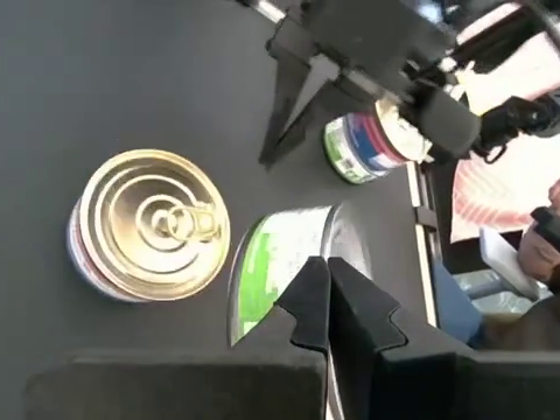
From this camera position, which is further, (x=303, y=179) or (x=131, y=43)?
(x=303, y=179)

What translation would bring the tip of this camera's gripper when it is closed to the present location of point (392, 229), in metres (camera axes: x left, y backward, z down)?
(-0.123, -0.343, 0.003)

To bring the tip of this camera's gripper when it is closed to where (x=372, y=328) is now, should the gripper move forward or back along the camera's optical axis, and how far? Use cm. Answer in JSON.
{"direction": "back", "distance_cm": 4.4}

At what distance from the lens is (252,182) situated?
12.75 inches

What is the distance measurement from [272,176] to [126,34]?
0.158 m

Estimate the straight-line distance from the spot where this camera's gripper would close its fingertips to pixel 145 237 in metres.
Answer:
0.127

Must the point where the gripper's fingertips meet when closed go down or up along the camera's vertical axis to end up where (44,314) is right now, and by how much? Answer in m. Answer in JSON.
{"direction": "down", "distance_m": 0.035}

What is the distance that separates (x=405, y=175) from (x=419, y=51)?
370mm

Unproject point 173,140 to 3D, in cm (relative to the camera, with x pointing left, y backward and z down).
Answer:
(7.9, -28.3, -5.1)

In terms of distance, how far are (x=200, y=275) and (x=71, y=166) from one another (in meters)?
0.104

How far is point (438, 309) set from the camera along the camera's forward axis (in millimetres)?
469

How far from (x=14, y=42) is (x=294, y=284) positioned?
24.7cm

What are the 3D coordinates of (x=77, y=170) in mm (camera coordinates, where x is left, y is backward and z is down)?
(123, -233, -24)

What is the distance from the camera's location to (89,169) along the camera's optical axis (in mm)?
238

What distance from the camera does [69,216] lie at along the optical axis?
0.222 meters

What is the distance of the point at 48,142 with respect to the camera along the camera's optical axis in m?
0.226

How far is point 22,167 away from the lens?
214 millimetres

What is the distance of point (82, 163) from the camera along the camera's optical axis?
23.6 centimetres

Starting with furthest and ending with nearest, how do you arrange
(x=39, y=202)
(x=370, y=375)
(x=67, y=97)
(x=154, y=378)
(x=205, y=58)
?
(x=205, y=58) → (x=67, y=97) → (x=39, y=202) → (x=370, y=375) → (x=154, y=378)

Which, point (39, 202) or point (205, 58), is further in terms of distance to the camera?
point (205, 58)

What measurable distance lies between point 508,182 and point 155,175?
86.36 inches

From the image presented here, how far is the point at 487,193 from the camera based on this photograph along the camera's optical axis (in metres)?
2.049

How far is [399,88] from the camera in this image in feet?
0.714

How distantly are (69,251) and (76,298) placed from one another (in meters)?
0.026

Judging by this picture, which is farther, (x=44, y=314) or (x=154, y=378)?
(x=44, y=314)

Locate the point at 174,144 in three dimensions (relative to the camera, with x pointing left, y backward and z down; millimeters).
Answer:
(78, -283, -49)

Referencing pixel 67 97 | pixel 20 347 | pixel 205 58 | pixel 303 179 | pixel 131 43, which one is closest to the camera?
pixel 20 347
